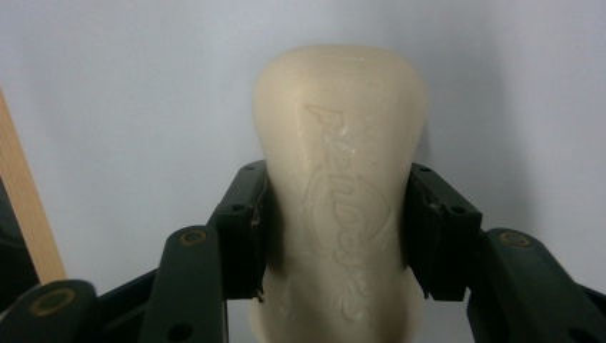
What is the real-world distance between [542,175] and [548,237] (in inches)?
1.11

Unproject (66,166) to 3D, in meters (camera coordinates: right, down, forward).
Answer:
(-0.100, -0.002, 0.131)

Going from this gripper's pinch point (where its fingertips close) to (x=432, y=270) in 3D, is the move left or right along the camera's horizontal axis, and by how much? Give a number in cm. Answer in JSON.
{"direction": "right", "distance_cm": 2.0}

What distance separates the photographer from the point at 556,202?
0.431 feet

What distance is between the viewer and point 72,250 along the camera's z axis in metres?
0.136

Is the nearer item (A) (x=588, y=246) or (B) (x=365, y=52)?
(B) (x=365, y=52)

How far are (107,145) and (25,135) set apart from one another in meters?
0.035

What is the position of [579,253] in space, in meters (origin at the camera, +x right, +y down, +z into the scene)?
(0.121, 0.036, 0.135)

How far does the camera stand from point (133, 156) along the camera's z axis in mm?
130

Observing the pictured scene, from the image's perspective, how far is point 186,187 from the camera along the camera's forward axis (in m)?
0.132

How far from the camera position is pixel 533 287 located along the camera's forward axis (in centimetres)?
5.2

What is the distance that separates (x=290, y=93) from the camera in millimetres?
74

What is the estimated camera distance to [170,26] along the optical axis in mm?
123

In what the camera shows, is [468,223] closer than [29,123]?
Yes

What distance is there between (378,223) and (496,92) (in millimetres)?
92

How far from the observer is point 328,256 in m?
0.070

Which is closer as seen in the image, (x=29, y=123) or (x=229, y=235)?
(x=229, y=235)

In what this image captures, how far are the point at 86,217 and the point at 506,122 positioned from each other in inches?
7.18

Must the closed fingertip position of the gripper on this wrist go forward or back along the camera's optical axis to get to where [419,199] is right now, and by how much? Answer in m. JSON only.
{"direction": "back", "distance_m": 0.035}

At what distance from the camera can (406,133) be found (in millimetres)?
76

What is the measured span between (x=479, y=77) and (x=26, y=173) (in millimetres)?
211

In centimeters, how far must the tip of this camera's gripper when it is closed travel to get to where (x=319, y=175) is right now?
4.3

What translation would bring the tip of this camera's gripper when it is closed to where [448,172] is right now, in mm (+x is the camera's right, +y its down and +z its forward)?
(52, -6, 17)

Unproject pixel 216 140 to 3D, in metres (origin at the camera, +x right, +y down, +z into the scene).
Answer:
(-0.036, -0.013, 0.129)

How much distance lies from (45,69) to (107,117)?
3.1cm
